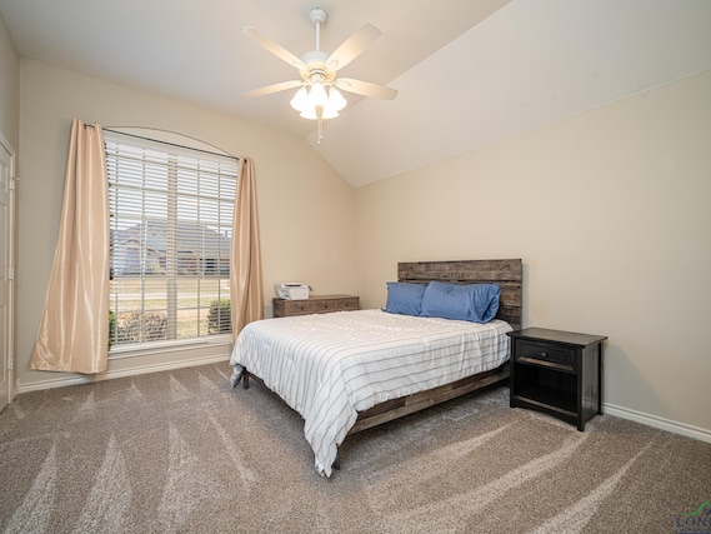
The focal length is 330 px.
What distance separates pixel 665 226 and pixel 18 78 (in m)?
5.64

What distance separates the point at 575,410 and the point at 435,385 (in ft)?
3.51

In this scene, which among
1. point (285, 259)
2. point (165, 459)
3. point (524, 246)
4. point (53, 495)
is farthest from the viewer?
point (285, 259)

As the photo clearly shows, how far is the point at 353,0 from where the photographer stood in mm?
2388

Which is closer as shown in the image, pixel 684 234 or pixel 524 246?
pixel 684 234

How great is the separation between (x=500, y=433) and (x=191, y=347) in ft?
11.4

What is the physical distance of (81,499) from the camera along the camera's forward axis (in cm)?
164

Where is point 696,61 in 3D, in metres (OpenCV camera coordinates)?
(2.32, -1.39, 2.18)

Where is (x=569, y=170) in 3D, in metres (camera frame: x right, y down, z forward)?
(1.90, -0.85, 2.88)

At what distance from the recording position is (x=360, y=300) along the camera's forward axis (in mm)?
5284

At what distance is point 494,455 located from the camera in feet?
6.62

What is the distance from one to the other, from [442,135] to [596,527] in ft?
11.5

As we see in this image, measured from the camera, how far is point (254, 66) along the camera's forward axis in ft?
10.5

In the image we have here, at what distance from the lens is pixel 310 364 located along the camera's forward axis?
209cm

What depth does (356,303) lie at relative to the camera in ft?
16.1

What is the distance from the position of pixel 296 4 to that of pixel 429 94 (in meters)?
1.53

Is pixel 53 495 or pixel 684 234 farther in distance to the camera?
pixel 684 234

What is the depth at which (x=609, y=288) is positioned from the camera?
104 inches

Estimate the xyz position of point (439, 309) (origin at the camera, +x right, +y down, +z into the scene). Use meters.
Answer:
(0.87, 0.44, 3.37)

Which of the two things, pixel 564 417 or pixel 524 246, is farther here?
pixel 524 246

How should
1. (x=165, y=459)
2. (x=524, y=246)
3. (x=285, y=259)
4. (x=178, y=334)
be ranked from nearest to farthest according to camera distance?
(x=165, y=459)
(x=524, y=246)
(x=178, y=334)
(x=285, y=259)

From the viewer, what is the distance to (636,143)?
2.50m

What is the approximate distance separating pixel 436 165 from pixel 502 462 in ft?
10.8
